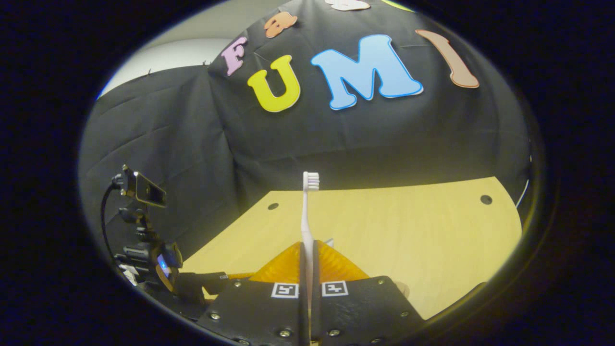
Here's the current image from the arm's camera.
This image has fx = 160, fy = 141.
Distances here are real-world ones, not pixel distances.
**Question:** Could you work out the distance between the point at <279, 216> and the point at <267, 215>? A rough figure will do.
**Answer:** 61 millimeters.

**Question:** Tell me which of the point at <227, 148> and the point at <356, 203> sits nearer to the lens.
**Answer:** The point at <356, 203>.

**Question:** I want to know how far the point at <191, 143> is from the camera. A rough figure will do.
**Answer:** 750 millimeters.

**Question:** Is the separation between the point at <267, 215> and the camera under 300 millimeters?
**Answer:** No.

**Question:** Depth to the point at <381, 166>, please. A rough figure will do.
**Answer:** 528 millimeters.

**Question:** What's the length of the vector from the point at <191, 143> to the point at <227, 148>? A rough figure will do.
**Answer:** 259 millimeters.

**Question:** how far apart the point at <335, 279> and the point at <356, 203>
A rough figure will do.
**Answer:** 428 millimeters.

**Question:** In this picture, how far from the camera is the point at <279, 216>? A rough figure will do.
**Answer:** 532 millimeters.

